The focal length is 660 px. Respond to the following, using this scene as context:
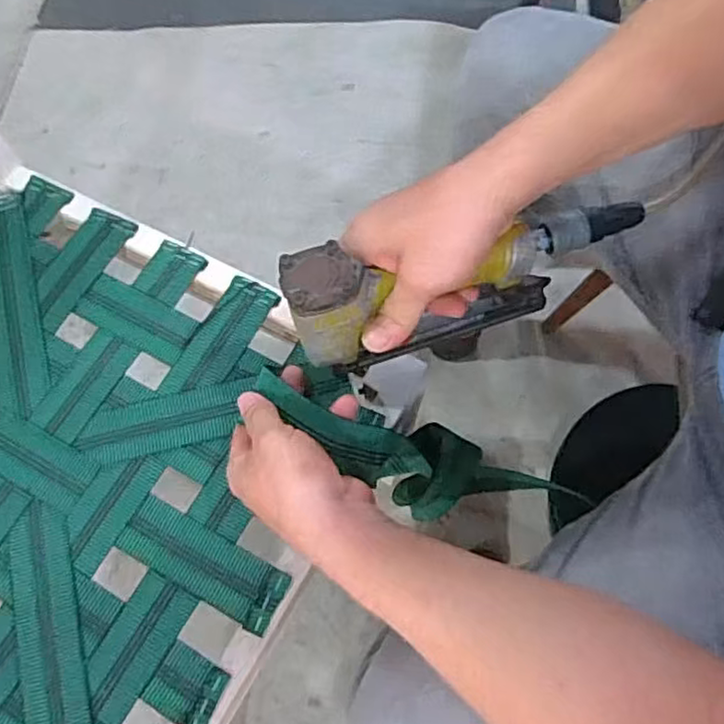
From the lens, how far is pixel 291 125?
3.804 feet

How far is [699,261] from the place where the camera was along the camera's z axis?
476 millimetres

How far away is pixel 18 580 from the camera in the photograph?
48.6 cm

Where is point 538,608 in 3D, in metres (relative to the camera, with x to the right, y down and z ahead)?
(0.096, 0.134, 0.355)

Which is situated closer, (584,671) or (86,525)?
(584,671)

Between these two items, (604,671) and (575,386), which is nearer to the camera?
(604,671)

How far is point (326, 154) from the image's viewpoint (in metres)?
1.14

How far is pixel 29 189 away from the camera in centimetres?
60.2

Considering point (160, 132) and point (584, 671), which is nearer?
point (584, 671)

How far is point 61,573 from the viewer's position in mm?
490

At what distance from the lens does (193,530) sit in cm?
49.7

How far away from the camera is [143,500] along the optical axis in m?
0.51

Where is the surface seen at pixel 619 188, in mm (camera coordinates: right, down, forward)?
(200, -135, 508)

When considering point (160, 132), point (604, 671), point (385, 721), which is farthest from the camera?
point (160, 132)

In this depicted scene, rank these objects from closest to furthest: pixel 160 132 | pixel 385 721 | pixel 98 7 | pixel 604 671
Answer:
pixel 604 671 < pixel 385 721 < pixel 160 132 < pixel 98 7

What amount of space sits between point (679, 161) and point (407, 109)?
746 mm

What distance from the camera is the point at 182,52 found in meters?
1.20

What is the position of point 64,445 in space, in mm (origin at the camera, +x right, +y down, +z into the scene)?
(-236, 66, 520)

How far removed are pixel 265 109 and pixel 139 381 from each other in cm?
78.5

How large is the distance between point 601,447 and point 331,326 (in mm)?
604

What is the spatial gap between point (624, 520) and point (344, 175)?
831 mm

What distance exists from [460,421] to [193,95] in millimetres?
745

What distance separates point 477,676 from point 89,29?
1.34 m
